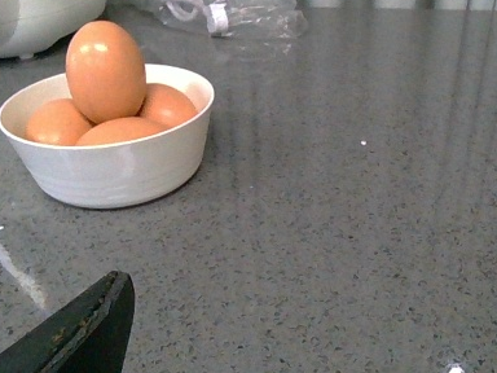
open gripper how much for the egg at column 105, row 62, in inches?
Around 1.7 in.
